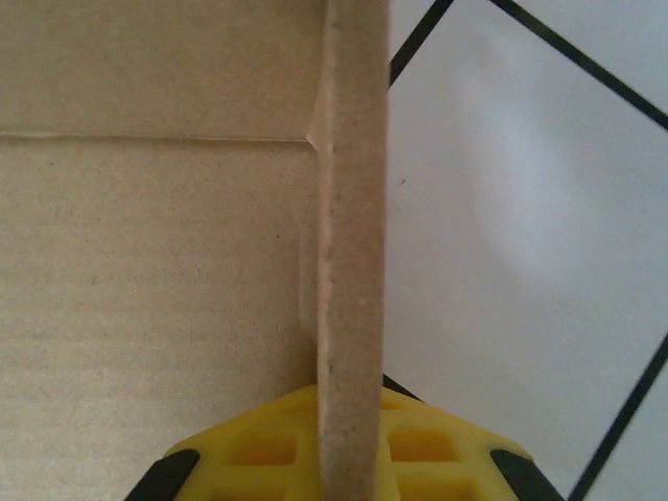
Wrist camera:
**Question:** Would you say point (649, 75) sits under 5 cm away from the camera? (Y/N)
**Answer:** N

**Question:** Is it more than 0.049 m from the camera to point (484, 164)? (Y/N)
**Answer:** Y

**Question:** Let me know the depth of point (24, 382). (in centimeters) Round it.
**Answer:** I'd say 10 cm.

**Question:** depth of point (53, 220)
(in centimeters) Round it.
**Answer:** That's 10 cm.

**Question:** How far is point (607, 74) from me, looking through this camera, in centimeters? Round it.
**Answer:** The camera is 11 cm from point (607, 74).

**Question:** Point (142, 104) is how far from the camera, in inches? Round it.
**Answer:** 3 in, roughly.

